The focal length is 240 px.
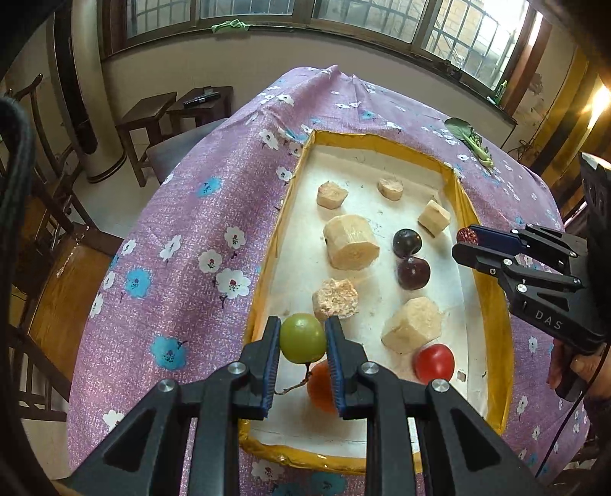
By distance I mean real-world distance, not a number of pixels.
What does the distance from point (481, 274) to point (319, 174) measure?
19.6 centimetres

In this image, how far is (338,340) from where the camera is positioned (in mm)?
94

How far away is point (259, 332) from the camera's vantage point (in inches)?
5.21

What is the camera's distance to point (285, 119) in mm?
250

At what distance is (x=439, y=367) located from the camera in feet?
0.418

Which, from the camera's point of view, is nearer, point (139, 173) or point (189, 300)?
point (189, 300)

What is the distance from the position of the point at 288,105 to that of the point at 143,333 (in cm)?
29.9

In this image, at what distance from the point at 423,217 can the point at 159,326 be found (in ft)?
0.818

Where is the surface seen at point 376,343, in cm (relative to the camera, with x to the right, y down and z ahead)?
(5.5, 5.9, 15.9)

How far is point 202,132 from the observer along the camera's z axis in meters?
0.710

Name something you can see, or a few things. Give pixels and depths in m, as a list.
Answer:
- yellow-rimmed white tray (493,305): 0.150 m
- purple flowered cloth (183,259): 0.144 m
- red tomato (434,363): 0.130 m
- green grape (303,338): 0.103 m
- date (465,236): 0.161 m

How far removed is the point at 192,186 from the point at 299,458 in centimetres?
22.5

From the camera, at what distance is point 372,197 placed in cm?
23.7

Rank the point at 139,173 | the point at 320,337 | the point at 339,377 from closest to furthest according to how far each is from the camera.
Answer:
the point at 339,377
the point at 320,337
the point at 139,173

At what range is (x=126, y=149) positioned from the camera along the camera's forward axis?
922mm

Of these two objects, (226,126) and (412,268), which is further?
(226,126)

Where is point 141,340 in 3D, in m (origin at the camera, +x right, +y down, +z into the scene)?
(-0.105, 0.051, 0.121)

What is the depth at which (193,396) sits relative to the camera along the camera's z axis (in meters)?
0.064
